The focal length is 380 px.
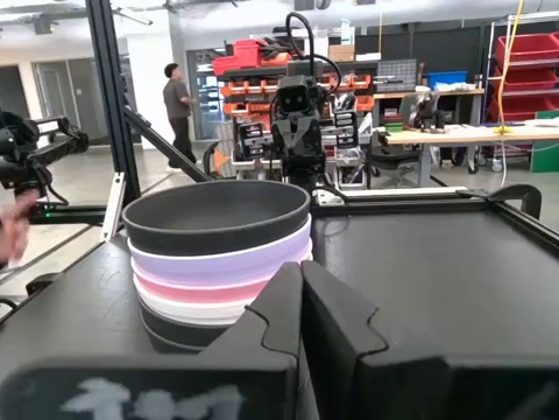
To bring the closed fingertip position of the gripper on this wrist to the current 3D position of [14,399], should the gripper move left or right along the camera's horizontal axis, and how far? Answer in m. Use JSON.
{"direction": "left", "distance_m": 0.031}

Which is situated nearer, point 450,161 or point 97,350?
point 97,350

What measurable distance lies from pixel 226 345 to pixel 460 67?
15.040ft

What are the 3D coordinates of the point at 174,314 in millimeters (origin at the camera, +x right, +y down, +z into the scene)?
(-73, 72, 258)

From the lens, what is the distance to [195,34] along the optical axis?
498.2cm

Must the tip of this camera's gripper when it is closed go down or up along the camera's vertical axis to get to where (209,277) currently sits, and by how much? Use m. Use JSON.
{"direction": "down", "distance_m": 0.025}

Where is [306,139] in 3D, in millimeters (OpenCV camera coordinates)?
(40, -106, 571)

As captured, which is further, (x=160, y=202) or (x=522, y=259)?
(x=522, y=259)

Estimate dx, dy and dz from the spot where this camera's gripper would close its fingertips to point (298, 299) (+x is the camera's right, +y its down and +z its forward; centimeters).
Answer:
(-0.1, 0.0, -2.9)

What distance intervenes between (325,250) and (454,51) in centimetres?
414.2

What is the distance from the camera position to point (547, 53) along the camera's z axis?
11.753 ft

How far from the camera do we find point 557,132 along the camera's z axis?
7.091ft

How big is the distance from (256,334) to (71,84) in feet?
18.462

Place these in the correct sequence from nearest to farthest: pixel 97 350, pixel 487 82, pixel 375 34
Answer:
pixel 97 350
pixel 487 82
pixel 375 34

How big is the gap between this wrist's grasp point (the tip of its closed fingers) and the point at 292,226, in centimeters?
15.7

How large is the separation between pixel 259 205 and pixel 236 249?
121 mm

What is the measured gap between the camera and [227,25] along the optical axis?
4937 mm

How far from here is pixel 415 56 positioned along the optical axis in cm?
401.7

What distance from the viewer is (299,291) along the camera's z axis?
3.32 inches

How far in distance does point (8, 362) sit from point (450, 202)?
740mm

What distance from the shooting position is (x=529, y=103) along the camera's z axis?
3.618 meters

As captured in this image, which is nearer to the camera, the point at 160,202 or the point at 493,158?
the point at 160,202

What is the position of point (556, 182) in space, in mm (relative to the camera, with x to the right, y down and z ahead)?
(2513, -249, 3511)

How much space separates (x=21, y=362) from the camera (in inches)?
14.35

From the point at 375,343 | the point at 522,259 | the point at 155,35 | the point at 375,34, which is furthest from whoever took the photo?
the point at 155,35

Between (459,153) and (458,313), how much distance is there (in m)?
3.934

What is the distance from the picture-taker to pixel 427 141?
2.228 meters
